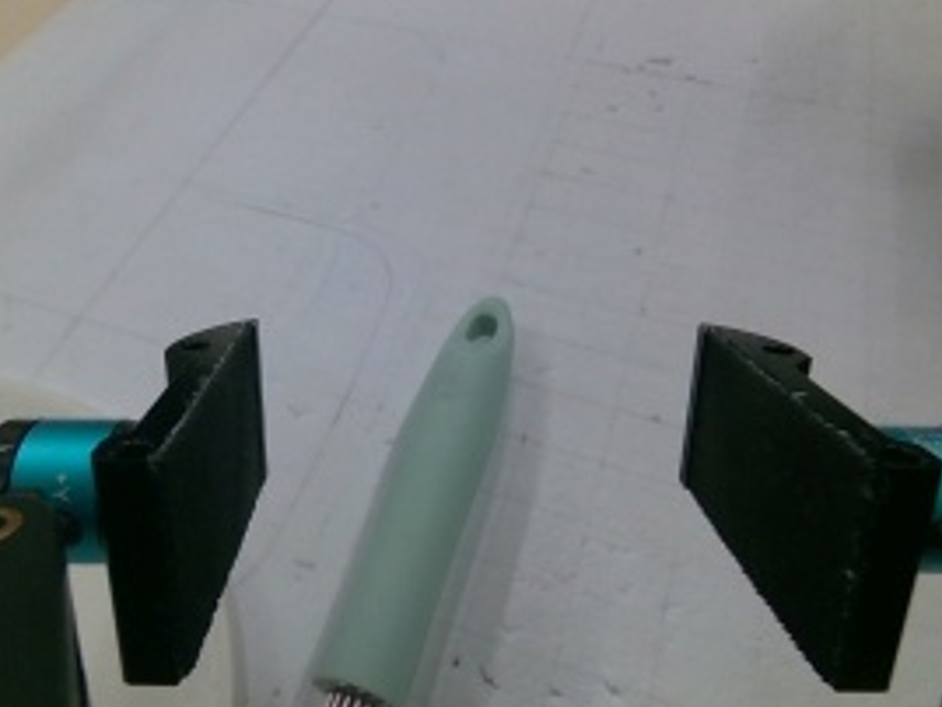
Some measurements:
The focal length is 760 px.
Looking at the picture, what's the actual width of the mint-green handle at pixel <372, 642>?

approximately 2.3 cm

